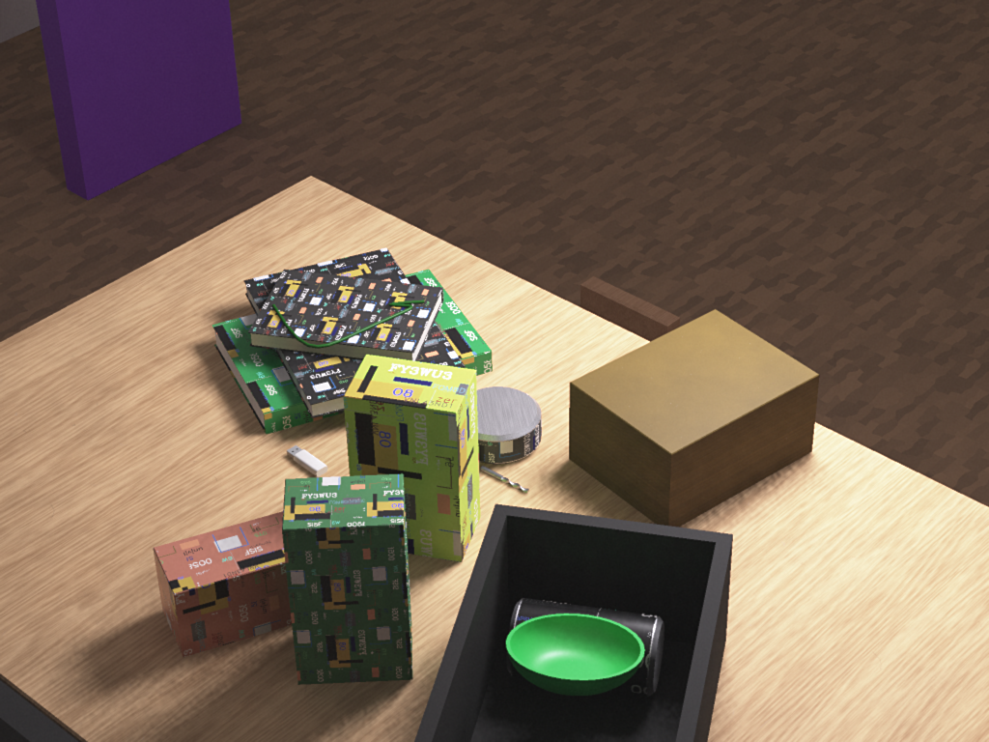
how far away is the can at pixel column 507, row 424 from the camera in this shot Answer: 1.94 metres
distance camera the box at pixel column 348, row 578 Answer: 1.64 metres
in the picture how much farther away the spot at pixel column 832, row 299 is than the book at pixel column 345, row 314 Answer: 1.64 metres
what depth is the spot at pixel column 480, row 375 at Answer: 2.06 metres
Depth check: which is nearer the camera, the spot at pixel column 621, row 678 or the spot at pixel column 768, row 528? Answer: the spot at pixel column 621, row 678
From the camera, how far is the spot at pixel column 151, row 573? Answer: 1.83 metres
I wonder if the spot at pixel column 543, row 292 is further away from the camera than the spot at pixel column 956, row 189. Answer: no
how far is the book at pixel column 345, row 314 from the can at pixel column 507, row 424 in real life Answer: 0.22 metres
